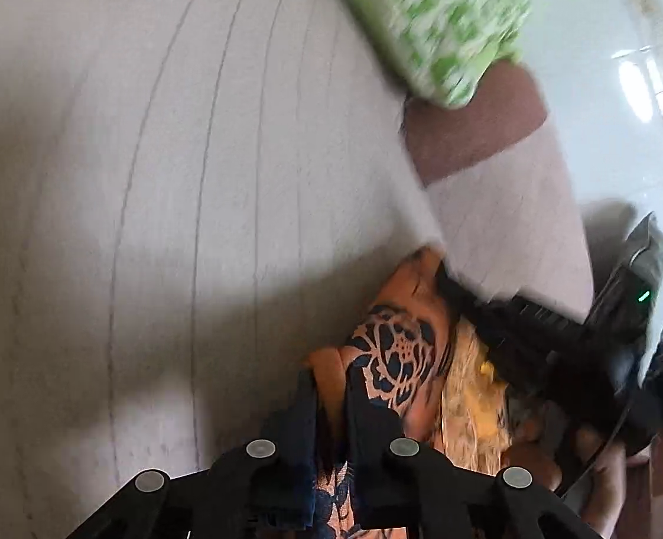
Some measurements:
Less than 300 mm from the camera: is that where pixel (635, 204) is?
No
Less than 110 mm from the camera: is that where pixel (532, 527) is?
Yes
Less than 100 mm from the camera: is that where pixel (287, 474) is?
Yes
Less than 30 mm from the camera: is that where pixel (296, 467) is?
No
